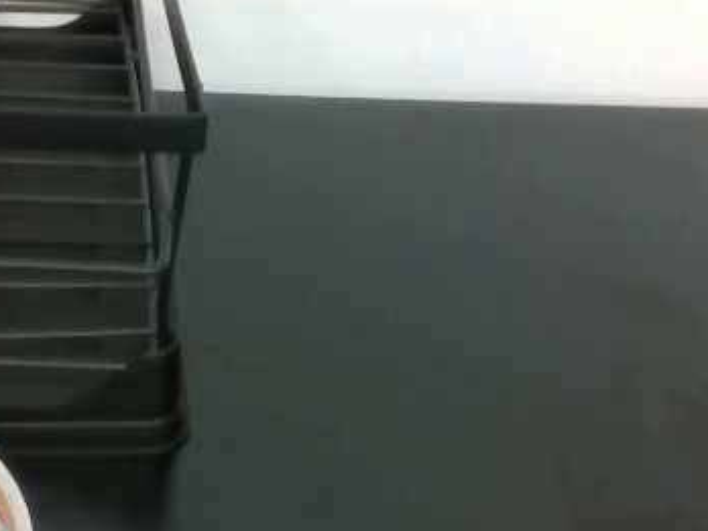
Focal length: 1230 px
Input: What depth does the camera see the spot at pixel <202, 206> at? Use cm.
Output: ~55.8 cm
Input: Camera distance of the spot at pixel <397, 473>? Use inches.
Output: ~17.4 in
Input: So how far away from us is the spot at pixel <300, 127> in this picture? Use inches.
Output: ~24.9 in
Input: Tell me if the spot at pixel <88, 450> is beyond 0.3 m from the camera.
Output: Yes
